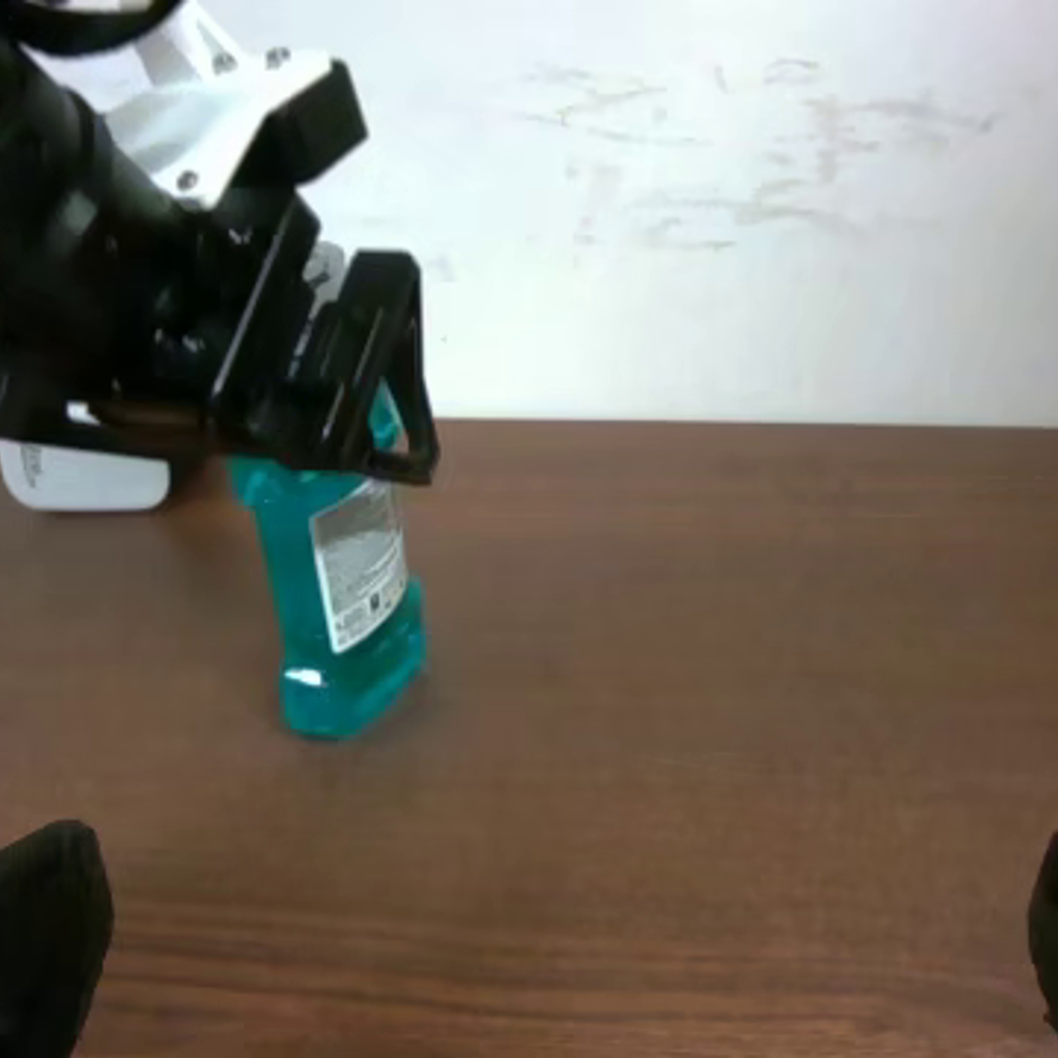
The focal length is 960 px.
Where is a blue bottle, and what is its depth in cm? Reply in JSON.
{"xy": [348, 598], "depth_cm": 33.5}
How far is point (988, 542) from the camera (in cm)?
49.5
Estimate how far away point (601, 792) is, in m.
0.337
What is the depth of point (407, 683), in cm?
38.3
